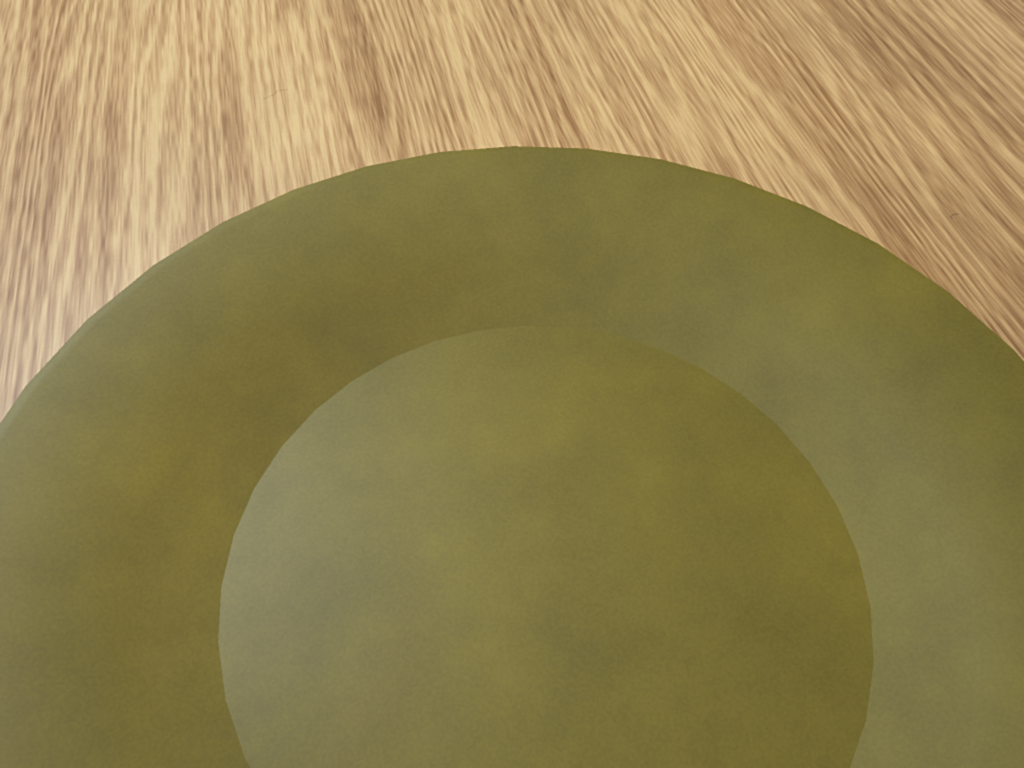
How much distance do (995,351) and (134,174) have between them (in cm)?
27.0

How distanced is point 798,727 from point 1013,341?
14.2cm

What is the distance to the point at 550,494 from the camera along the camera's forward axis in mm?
210

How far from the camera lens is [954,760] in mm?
170

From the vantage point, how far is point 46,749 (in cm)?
16.2

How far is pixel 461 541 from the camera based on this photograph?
7.96 inches

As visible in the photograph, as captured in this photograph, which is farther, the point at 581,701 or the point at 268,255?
the point at 268,255

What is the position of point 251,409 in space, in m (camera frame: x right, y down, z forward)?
(-0.069, 0.007, 0.219)

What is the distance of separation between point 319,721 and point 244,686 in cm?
1.9

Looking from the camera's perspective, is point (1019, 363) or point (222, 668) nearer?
point (222, 668)

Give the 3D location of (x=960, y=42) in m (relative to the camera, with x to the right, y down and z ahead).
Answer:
(0.185, -0.141, 0.343)

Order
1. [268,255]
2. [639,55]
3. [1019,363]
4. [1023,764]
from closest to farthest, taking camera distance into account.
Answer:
[1023,764] → [1019,363] → [268,255] → [639,55]

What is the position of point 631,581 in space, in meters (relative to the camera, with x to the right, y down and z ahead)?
(0.028, 0.047, 0.197)

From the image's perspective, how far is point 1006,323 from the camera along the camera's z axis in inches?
9.95

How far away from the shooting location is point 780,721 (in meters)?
0.179

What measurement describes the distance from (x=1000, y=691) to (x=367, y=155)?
24.2 centimetres

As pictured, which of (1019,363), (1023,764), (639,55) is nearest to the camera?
(1023,764)

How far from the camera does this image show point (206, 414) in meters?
0.215

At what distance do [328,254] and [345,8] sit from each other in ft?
0.531

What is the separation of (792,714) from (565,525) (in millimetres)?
65

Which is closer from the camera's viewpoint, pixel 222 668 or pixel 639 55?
pixel 222 668

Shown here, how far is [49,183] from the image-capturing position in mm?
281

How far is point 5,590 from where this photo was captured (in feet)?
0.580
